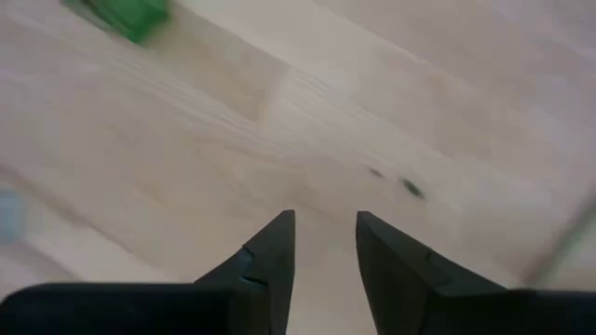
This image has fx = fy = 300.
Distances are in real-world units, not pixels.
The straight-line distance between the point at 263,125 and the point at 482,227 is 171 millimeters.
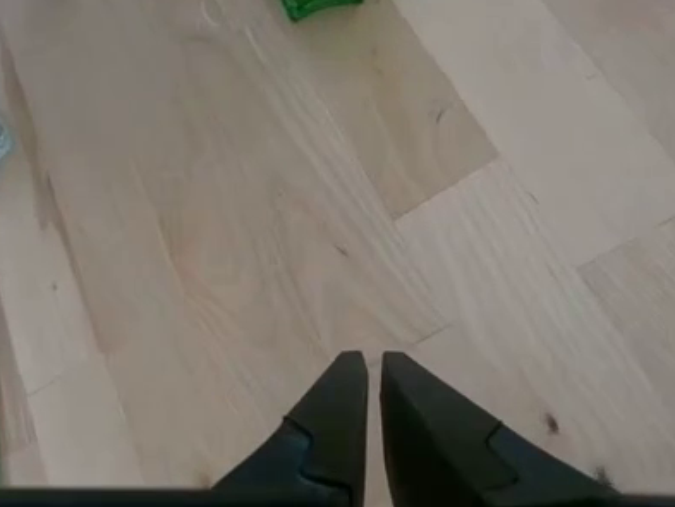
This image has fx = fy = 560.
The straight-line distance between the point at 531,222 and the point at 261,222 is 109 millimeters.
